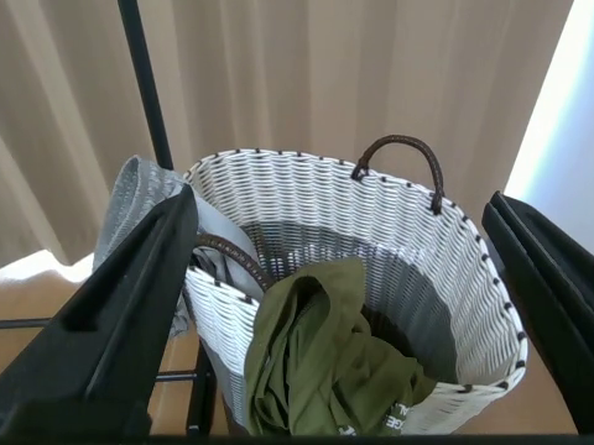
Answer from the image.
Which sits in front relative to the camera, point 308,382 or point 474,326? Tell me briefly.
That's point 308,382.
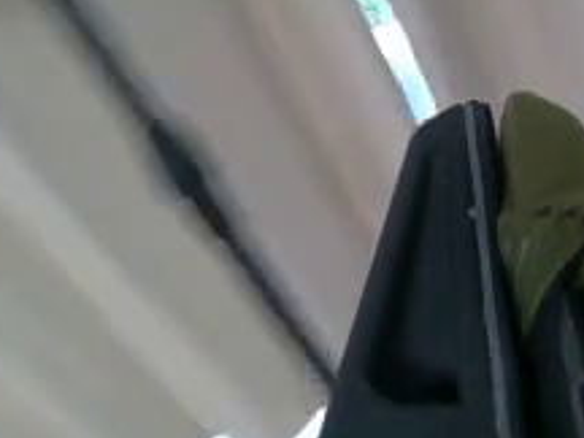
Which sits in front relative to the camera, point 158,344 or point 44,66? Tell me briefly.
That's point 44,66.
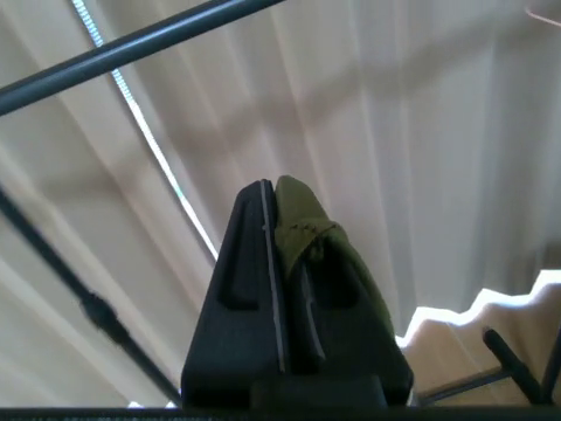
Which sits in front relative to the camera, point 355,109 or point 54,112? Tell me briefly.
That's point 54,112.
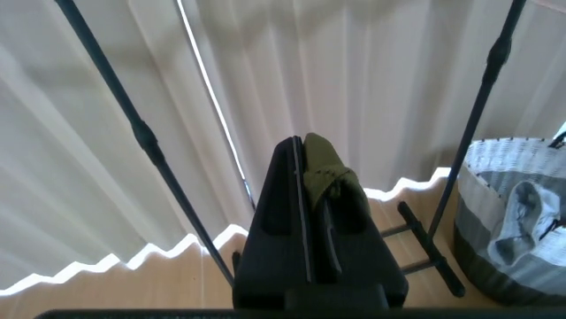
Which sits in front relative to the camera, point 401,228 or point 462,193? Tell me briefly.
That's point 462,193.
